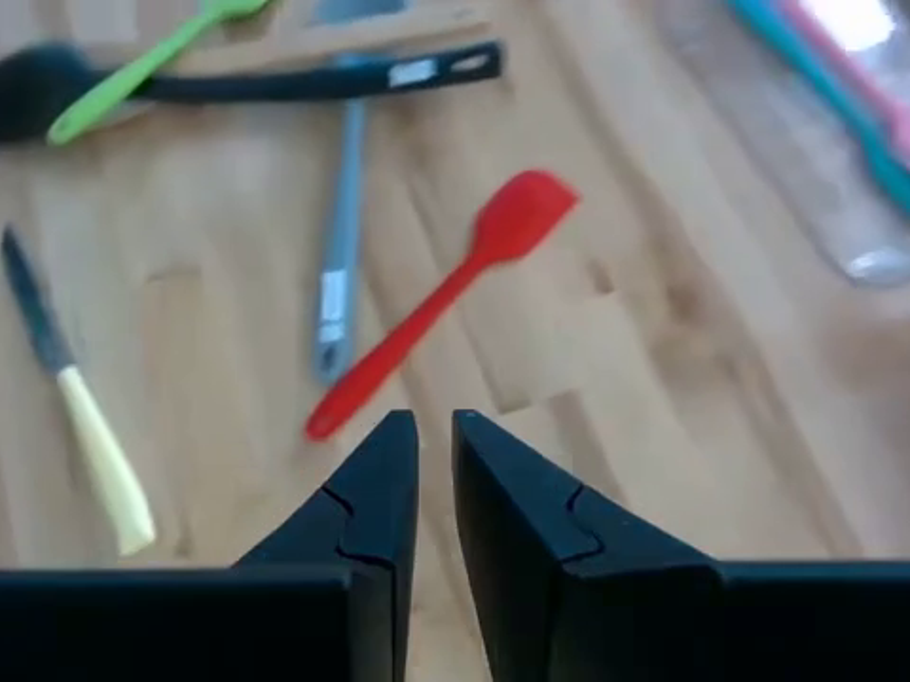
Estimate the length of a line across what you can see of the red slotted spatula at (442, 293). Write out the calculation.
True span ≈ 20.7 cm
Edges: (306, 429), (557, 179)
Span in pixels = √((557 − 306)² + (429 − 179)²) = 354 px
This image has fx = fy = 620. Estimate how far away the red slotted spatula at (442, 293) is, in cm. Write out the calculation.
Distance from the camera = focal length × true span / span in pixels = 620 × 20.7 / 354 = 36.3 cm
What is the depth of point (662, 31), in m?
0.398
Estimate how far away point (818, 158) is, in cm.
36.6
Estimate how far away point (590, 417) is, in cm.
32.8
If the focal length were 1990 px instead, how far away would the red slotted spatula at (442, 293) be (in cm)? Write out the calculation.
Distance from the camera = focal length × true span / span in pixels = 1990 × 20.7 / 354 = 116.4 cm
